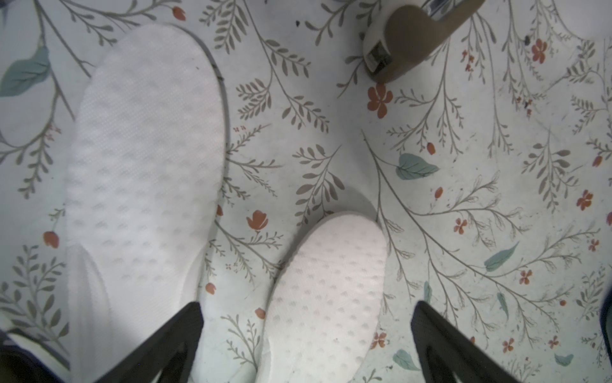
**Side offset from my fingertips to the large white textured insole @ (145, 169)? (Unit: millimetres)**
left 85 millimetres

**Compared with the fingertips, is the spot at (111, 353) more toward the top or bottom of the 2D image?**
bottom

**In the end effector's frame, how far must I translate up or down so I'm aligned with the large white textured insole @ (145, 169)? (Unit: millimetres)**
up 46 millimetres

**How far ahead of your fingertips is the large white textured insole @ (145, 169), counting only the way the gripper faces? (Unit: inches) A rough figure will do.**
2 inches

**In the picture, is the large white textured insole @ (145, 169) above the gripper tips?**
yes

